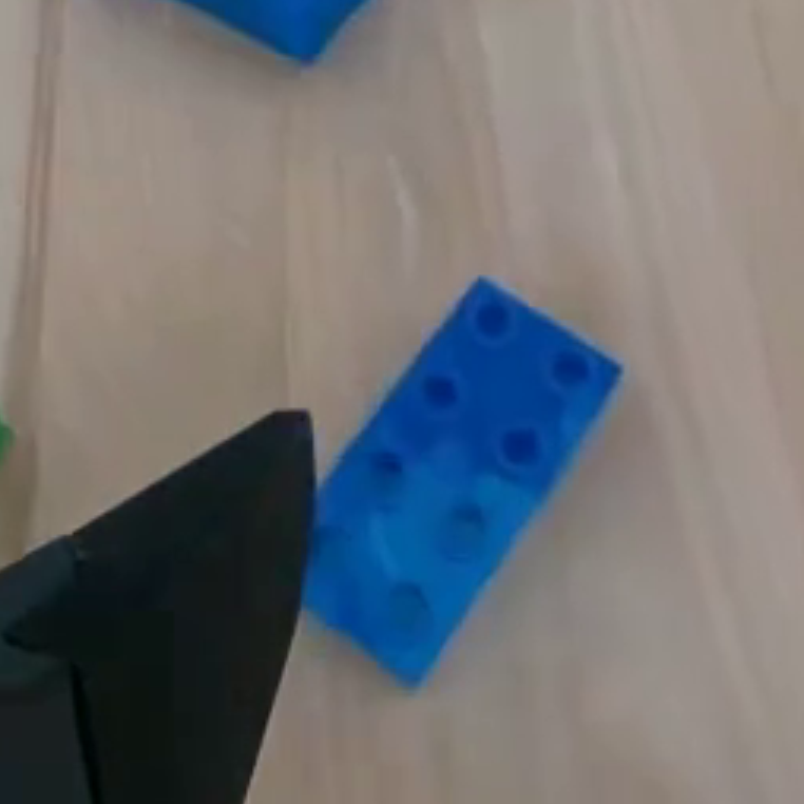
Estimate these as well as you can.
**How wide is the blue block at <463, 476> from the gripper's point of view?**
30 millimeters.

**What size is the blue block at <463, 476> along its longest edge?**
60 millimeters.

